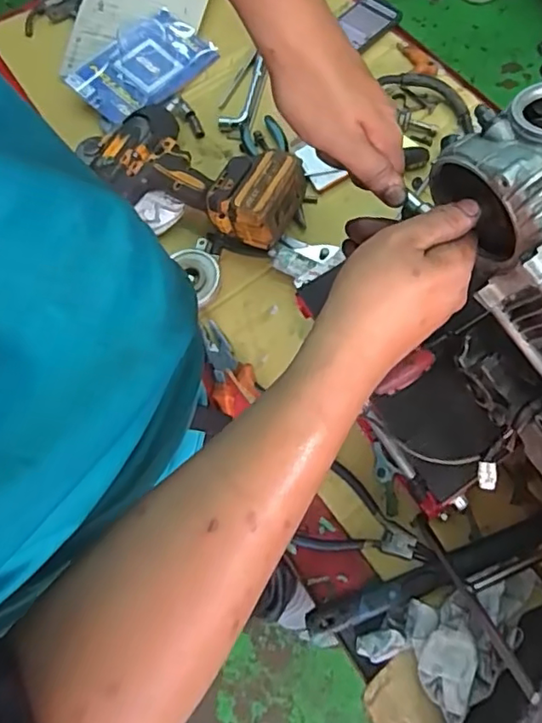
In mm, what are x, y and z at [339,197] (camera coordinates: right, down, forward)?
(98, -234, 762)

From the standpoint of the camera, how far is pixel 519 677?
18.37 inches

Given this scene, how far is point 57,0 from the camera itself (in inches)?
36.79

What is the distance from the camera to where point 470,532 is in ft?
1.989

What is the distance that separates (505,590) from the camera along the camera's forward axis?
1.932ft

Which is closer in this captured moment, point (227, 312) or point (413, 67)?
point (227, 312)

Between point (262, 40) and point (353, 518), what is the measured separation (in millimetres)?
481

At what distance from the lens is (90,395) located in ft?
0.959

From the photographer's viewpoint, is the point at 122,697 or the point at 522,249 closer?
the point at 122,697

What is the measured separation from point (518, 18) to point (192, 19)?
1393 mm

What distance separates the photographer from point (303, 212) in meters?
0.765

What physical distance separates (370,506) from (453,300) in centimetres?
34.4

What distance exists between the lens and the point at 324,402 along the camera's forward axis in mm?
326

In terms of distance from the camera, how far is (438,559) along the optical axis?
0.599 meters

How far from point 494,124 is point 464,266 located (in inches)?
3.58

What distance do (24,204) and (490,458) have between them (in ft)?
1.206

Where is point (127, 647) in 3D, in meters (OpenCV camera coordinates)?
(-0.060, 0.119, 0.296)

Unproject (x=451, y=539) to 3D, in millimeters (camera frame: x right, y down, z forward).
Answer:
(185, 167, 605)

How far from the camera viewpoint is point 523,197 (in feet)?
1.010

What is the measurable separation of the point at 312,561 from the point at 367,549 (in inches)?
2.30

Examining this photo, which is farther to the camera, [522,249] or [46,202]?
[522,249]

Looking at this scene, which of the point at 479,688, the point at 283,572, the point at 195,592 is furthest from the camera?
the point at 283,572

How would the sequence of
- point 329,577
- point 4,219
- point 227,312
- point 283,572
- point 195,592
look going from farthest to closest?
1. point 283,572
2. point 227,312
3. point 329,577
4. point 195,592
5. point 4,219
